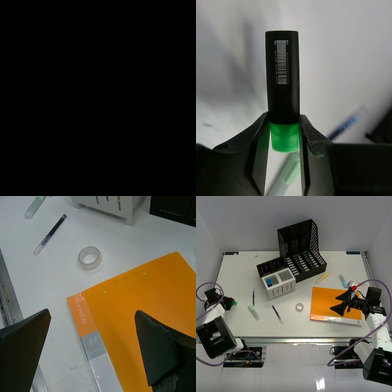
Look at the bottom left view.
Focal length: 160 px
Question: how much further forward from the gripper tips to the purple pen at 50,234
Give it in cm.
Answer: 31.2 centimeters

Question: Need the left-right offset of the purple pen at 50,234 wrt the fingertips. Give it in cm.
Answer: 12.3 centimeters to the left

